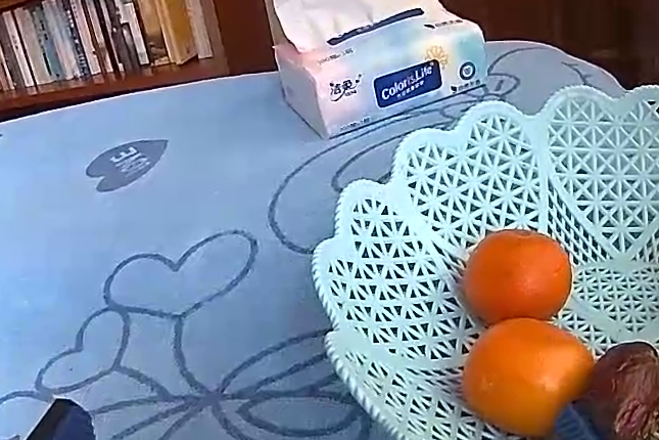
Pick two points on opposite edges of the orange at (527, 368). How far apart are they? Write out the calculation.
Actual size ≈ 3.4 cm
Endpoints: (498, 426), (550, 323)
Apparent size = √((550 - 498)² + (426 - 323)²) = 115 px
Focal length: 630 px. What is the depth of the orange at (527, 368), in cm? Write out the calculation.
Depth = focal length × actual size / apparent size = 630 × 3.4 / 115 = 18.6 cm
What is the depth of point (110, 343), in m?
0.268
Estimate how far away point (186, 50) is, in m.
1.302
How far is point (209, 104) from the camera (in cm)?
50.1
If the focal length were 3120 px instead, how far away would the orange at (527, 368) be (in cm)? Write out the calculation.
Depth = focal length × actual size / apparent size = 3120 × 3.4 / 115 = 92.2 cm
